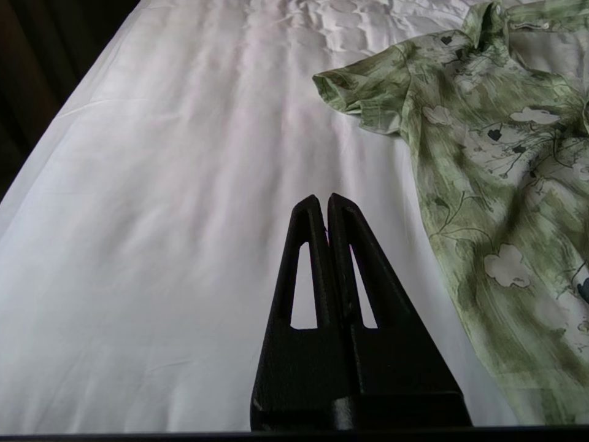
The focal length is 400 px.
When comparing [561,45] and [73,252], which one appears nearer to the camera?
[73,252]

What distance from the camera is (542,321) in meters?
0.303

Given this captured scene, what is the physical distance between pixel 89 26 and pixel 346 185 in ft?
4.873

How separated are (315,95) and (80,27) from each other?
4.317 ft

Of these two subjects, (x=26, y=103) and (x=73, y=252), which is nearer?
(x=73, y=252)

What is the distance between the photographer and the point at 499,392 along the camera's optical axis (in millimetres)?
273

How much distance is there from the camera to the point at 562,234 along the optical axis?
1.167 feet

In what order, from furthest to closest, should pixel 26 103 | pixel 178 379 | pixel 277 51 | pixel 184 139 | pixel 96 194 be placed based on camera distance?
pixel 26 103, pixel 277 51, pixel 184 139, pixel 96 194, pixel 178 379

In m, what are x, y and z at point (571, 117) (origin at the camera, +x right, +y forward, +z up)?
(0.321, 0.467, 0.120)

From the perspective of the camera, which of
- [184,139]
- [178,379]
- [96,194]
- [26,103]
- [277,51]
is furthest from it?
[26,103]

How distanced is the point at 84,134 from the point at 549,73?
580mm

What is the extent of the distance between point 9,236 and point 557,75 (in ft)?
2.110

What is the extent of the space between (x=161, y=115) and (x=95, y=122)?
0.225ft

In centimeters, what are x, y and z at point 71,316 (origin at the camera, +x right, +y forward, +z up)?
(-15.6, 27.5, -6.7)

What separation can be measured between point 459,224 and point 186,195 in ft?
0.801

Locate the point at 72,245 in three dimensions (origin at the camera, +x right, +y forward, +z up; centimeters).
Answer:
(-17.5, 30.9, -1.9)

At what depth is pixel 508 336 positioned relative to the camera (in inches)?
11.53

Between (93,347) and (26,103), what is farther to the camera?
(26,103)

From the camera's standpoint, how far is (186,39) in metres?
0.585

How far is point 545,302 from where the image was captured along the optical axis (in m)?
0.315

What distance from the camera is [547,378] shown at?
27.2 centimetres

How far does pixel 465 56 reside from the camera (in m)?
0.585

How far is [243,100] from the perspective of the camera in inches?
19.29
